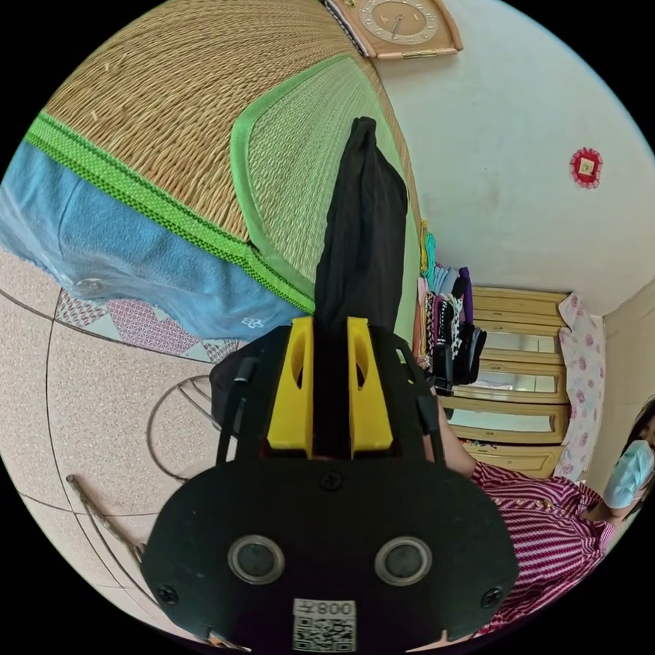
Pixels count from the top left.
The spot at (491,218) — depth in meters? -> 1.48 m, roughly.
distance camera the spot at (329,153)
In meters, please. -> It's roughly 0.32 m from the lens.
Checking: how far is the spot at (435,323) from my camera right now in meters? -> Roughly 1.43 m from the viewpoint.
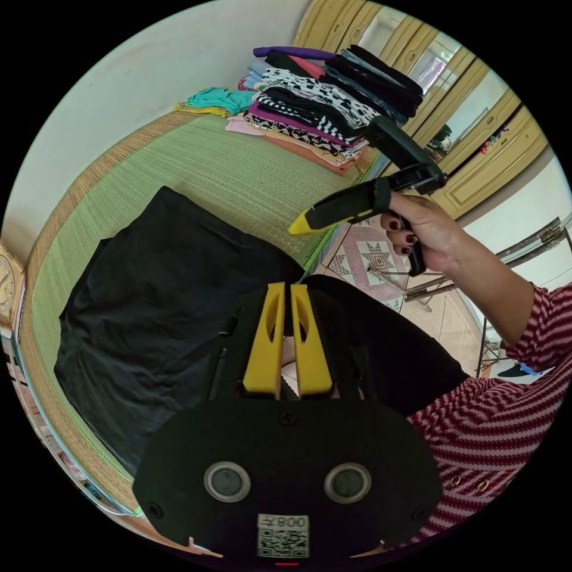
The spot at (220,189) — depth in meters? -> 0.53 m, roughly.
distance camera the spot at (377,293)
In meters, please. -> It's roughly 1.63 m from the lens.
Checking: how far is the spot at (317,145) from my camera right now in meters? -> Roughly 0.56 m from the viewpoint.
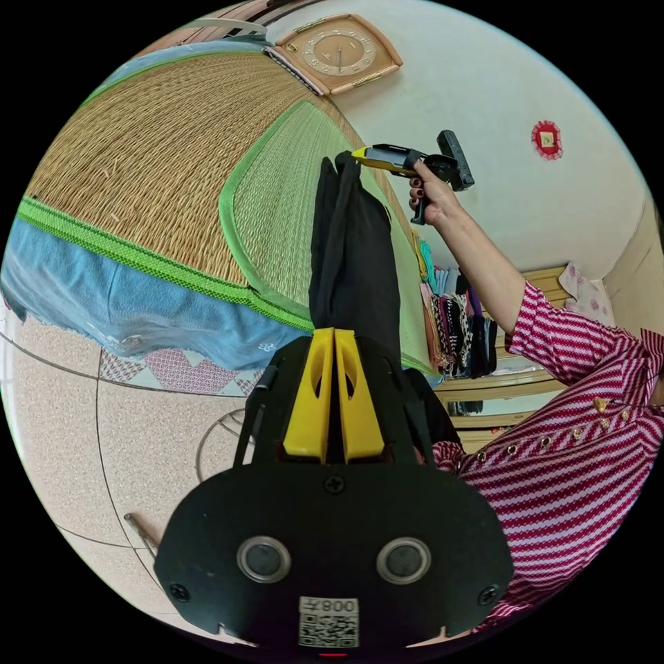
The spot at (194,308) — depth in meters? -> 0.21 m, roughly.
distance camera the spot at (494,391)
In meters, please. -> It's roughly 2.14 m from the lens.
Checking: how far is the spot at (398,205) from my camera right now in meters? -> Roughly 1.59 m from the viewpoint.
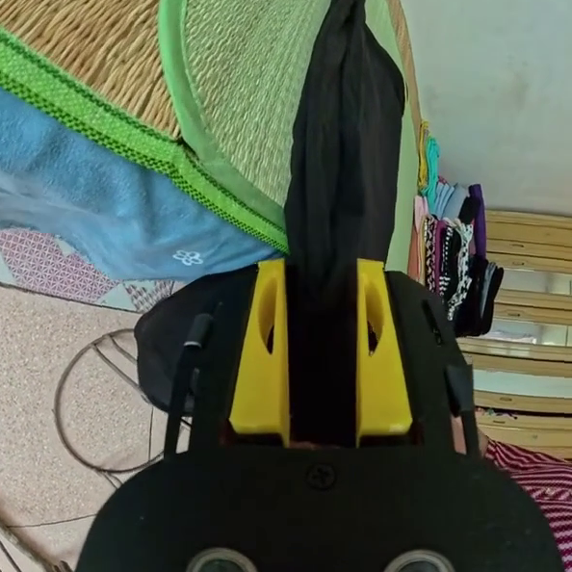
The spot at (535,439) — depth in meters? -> 1.70 m, roughly.
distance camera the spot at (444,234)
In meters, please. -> It's roughly 1.39 m from the lens.
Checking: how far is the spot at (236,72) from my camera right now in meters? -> Roughly 0.19 m from the viewpoint.
